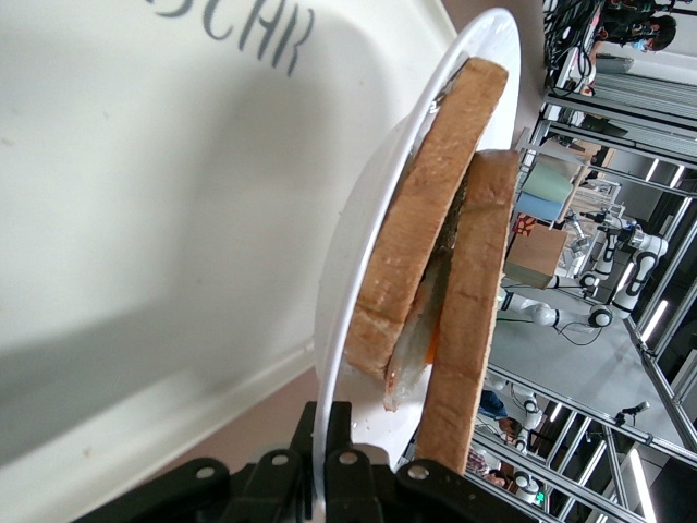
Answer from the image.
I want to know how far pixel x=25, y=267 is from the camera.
~11.9 centimetres

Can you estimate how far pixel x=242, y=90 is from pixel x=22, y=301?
~10.7 centimetres

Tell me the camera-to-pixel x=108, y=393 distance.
~16.3 centimetres

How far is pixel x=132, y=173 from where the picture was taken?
~13.9 centimetres

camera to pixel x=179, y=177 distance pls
~15.6 centimetres

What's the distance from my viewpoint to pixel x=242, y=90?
~16.9 centimetres

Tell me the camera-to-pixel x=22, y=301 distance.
~12.2 centimetres

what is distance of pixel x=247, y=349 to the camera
~24.5 centimetres

